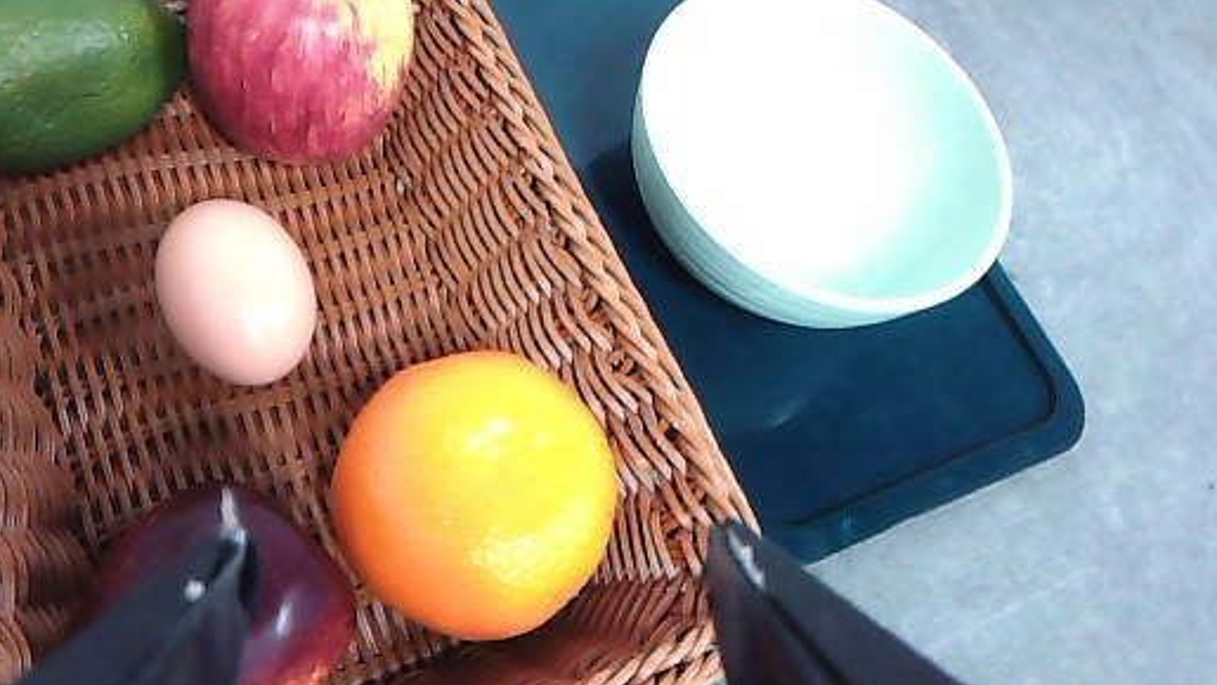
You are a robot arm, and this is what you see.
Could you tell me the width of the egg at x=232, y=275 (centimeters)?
4.4 cm.
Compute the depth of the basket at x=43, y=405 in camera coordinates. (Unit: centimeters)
31.3 cm.
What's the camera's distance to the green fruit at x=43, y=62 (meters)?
0.308 m.
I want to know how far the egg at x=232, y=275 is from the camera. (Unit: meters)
0.302 m.
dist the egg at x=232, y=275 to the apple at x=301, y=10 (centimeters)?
8.0 cm.
